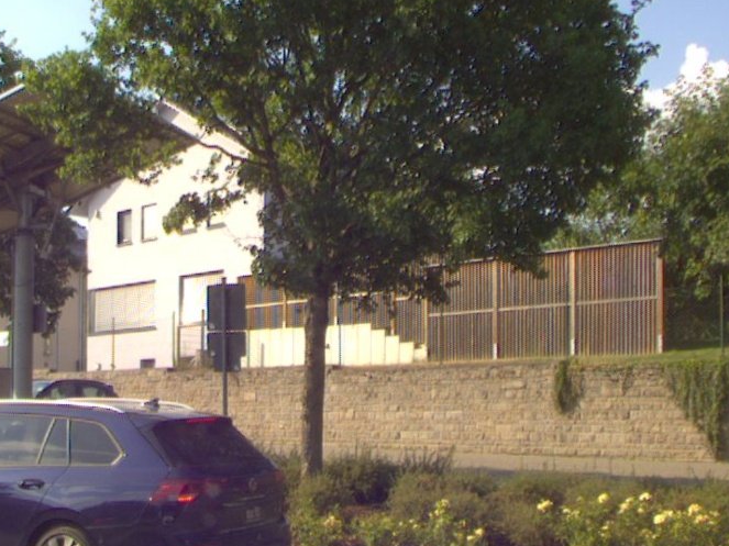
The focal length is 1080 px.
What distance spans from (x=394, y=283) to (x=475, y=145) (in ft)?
11.2

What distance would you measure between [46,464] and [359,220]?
4282mm

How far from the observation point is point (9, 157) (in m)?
14.6

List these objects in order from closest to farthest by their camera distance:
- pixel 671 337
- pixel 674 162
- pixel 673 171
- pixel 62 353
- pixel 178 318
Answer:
pixel 673 171, pixel 674 162, pixel 671 337, pixel 178 318, pixel 62 353

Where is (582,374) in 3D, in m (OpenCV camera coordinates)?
(4.56, 2.14, 24.24)

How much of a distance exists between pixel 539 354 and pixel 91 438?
2108 cm

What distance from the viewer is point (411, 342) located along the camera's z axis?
30762mm

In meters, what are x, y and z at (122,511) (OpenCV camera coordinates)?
(-1.60, 1.52, 6.92)

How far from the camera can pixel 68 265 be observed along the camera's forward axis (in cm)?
1928

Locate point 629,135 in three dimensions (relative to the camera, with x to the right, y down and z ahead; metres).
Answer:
(2.31, -1.15, 10.44)

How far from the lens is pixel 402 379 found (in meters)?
27.2

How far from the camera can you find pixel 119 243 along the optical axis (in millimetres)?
42447

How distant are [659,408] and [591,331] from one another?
391cm

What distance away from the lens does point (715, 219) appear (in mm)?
23103

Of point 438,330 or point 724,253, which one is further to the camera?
point 438,330

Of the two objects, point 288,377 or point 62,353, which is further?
point 62,353

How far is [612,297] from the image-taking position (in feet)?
86.9

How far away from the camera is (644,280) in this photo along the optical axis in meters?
26.0

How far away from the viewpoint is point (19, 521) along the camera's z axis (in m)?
7.17

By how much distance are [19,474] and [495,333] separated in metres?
21.7

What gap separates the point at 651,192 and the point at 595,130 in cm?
1463

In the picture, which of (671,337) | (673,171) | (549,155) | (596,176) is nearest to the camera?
(549,155)

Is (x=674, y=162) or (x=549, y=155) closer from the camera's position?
(x=549, y=155)
